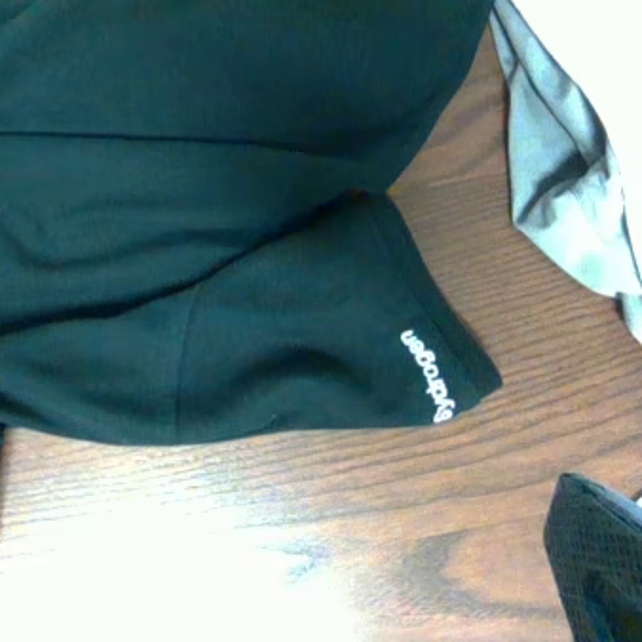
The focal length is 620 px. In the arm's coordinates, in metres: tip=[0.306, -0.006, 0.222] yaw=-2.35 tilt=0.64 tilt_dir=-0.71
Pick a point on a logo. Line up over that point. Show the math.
Logo: at (422, 354)
Going straight down, the gripper lands at: (265, 456)
Error right in the image ≈ 0.080 m
Error up in the image ≈ 0.051 m
Image right, in the arm's axes = (cos(yaw), sin(yaw)) = (cos(-2.35), sin(-2.35)) = (-0.703, -0.711)
Image up, in the arm's axes = (-sin(yaw), cos(yaw)) = (0.711, -0.703)
Move = error right × image right + error up × image up = 0.080 × (-0.703, -0.711) + 0.051 × (0.711, -0.703) = (-0.020, -0.093) m
Goal = tip + move = (0.306, -0.006) + (-0.020, -0.093) = (0.286, -0.099) m
Distance to move = √((-0.020)² + (-0.093)²) = 0.095 m
Lined up to begin with (within 0.02 m)? 0.095 ≥ 0.02, so no
